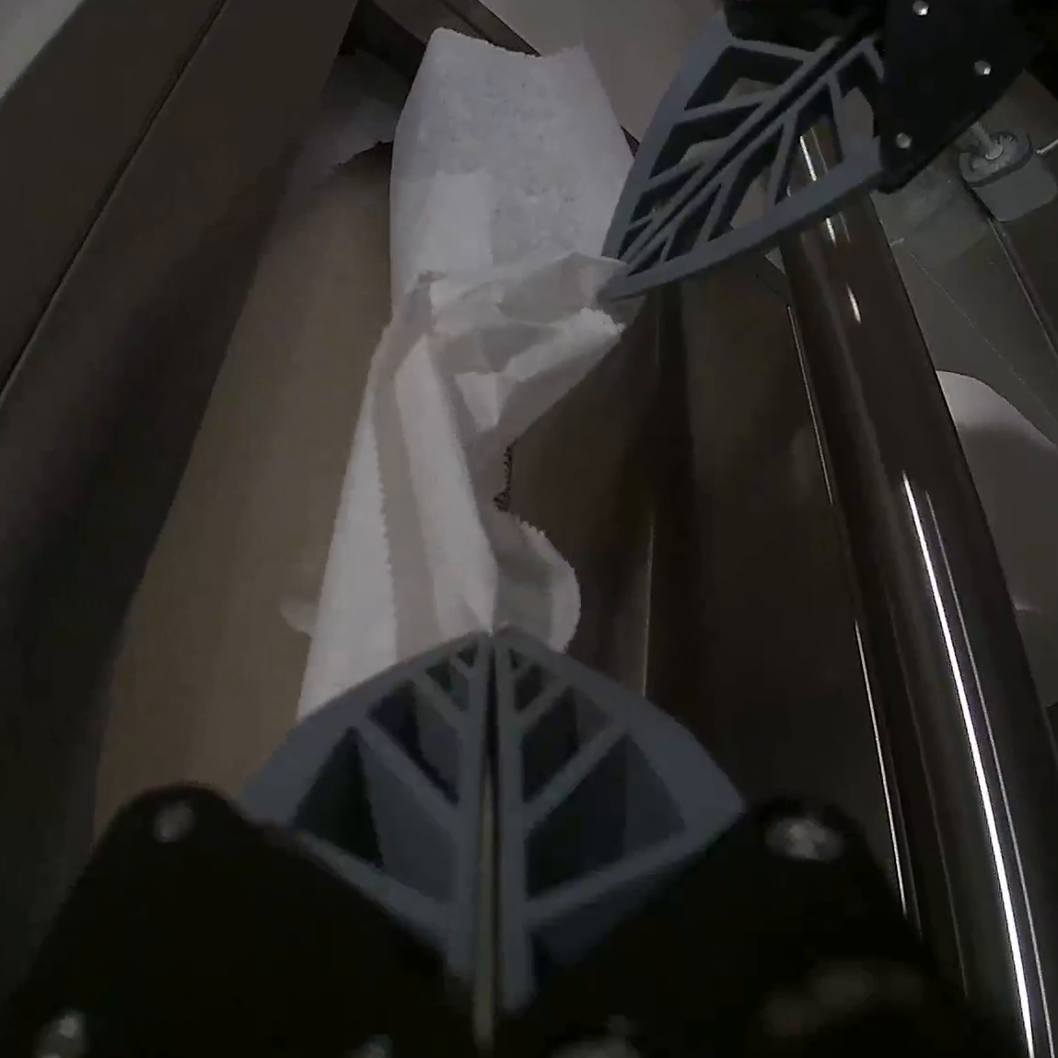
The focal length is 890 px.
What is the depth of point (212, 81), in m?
0.210
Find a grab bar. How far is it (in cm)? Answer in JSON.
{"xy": [987, 867], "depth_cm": 18.0}
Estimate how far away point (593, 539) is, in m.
0.240
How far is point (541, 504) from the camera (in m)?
0.229
